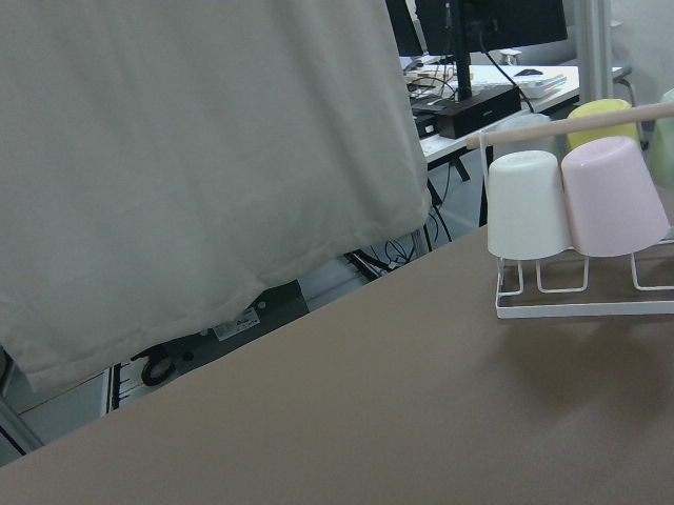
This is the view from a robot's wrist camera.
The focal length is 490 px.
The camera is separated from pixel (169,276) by 79.4 cm.
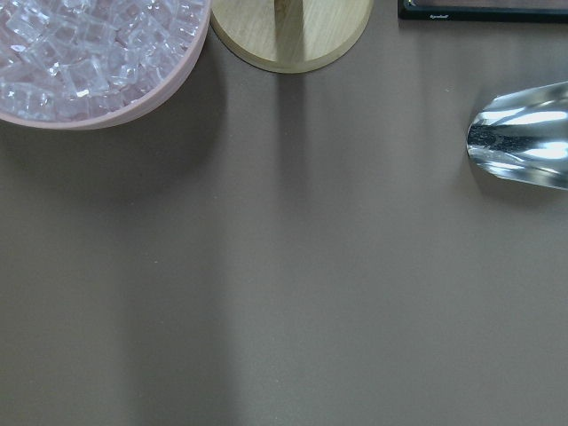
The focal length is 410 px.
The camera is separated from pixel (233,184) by 36.3 cm.
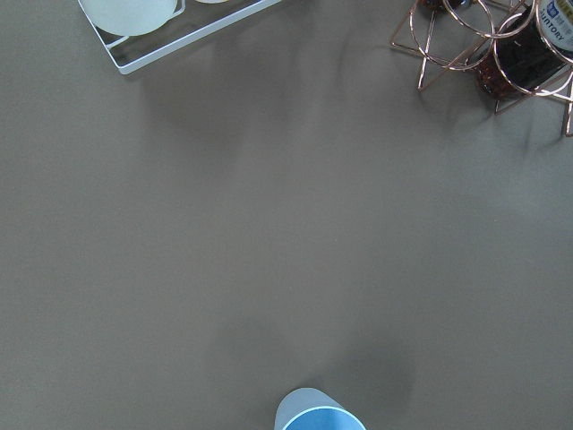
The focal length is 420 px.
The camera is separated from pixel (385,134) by 43.5 cm.
